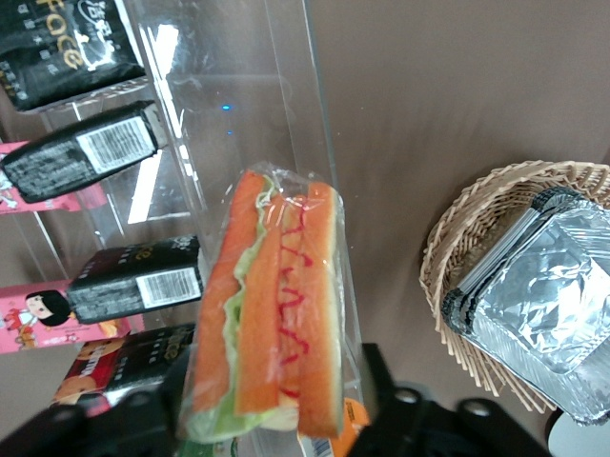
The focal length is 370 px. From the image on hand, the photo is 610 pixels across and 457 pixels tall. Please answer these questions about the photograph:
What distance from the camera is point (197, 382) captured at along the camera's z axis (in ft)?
0.376

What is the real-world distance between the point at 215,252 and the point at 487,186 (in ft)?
0.908

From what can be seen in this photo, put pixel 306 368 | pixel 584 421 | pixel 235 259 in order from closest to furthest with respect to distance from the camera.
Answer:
pixel 306 368
pixel 235 259
pixel 584 421

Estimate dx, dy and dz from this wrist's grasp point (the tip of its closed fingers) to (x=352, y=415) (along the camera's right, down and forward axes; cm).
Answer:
(3.8, 6.8, 8.1)

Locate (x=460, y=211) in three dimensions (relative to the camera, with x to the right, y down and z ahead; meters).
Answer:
(0.141, -0.016, 0.340)

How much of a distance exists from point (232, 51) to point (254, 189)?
185mm

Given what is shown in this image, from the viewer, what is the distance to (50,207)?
0.261m

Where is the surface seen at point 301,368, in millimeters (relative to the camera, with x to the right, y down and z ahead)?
(-2, 43, 112)

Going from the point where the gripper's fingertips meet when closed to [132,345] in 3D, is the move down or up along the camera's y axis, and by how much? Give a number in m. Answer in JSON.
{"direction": "down", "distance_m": 0.029}

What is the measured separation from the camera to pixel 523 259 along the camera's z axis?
35.6 cm

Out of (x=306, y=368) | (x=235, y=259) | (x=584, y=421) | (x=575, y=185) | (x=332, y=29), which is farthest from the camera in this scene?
(x=584, y=421)

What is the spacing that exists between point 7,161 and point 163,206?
16.0 centimetres

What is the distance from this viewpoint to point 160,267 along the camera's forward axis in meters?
0.208

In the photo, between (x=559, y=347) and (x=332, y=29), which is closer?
(x=332, y=29)

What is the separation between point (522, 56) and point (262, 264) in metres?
0.336

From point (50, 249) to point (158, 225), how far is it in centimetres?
10.1

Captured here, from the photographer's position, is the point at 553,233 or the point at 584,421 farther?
the point at 584,421

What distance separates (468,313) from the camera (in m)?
0.322

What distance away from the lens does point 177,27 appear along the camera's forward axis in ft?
0.948

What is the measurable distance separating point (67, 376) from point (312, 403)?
27.3cm

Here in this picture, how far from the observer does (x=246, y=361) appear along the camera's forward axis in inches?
4.42

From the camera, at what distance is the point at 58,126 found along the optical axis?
0.297 metres

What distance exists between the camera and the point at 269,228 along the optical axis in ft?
0.509

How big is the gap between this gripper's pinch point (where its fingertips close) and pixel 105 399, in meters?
0.149

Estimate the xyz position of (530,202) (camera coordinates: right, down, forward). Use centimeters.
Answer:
(19.5, -2.4, 32.0)

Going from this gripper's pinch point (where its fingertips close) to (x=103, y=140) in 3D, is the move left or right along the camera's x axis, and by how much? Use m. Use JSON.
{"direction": "left", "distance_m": 0.090}

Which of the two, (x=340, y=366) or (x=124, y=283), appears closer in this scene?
(x=340, y=366)
